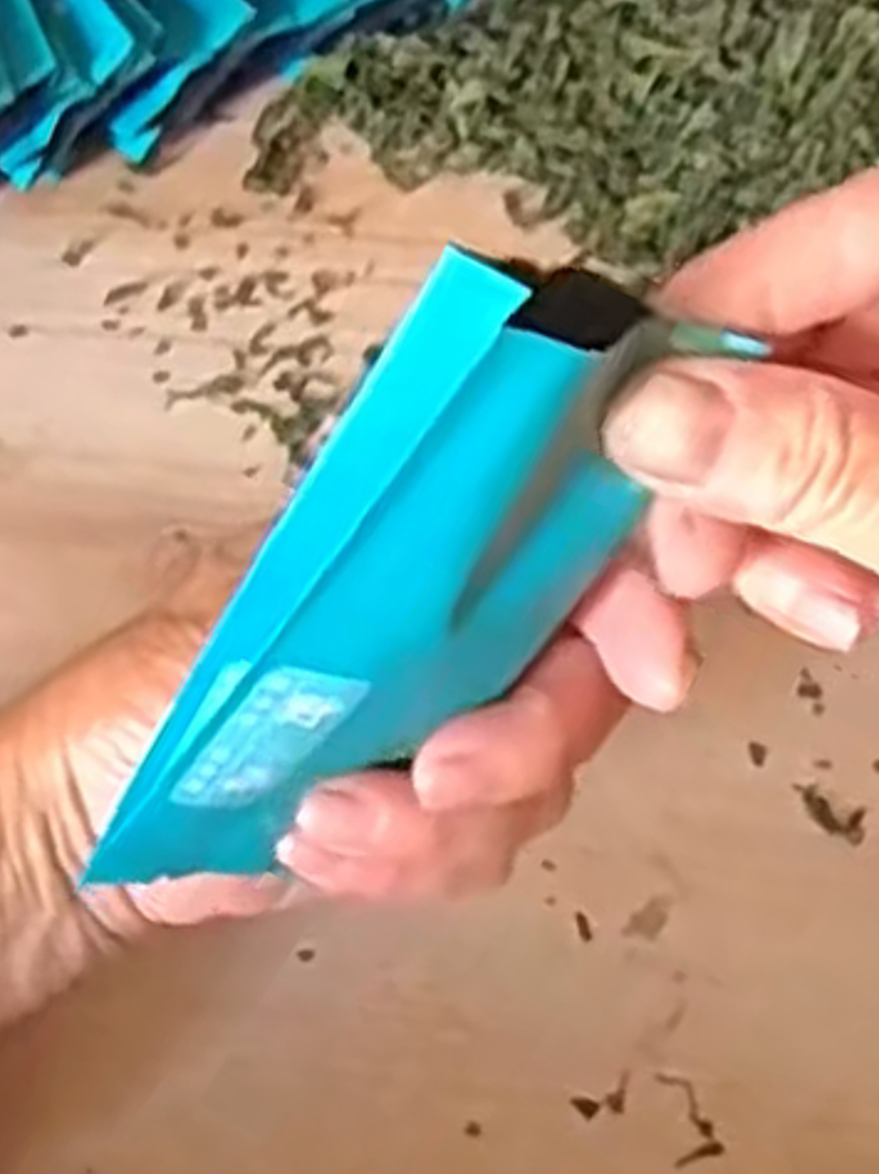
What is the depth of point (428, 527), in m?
0.24
